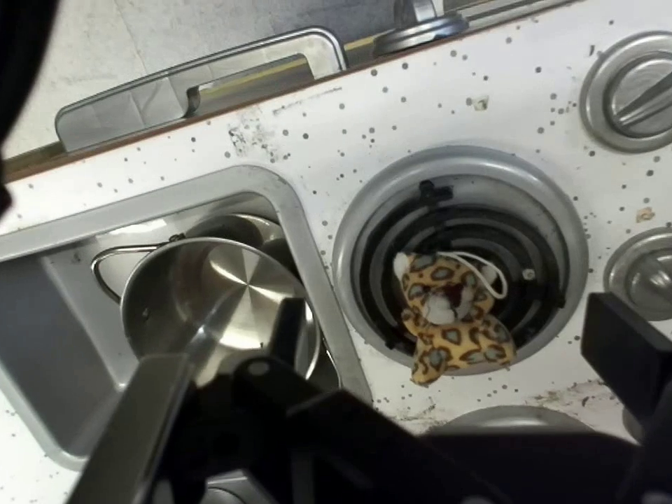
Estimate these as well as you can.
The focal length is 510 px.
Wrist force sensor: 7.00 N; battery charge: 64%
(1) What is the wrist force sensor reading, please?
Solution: 7.00 N
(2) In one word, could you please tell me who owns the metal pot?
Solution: Unknown
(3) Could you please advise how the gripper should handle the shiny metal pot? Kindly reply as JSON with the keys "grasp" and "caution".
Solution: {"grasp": "Close the fingers on the rim or a side handle", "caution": "The polished metal may be slippery, so grip firmly and lift slowly"}
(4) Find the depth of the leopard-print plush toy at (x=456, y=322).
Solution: 241 mm.
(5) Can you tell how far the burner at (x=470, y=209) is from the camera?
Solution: 247 mm.
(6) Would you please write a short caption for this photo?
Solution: Robot gripper above a toy kitchen
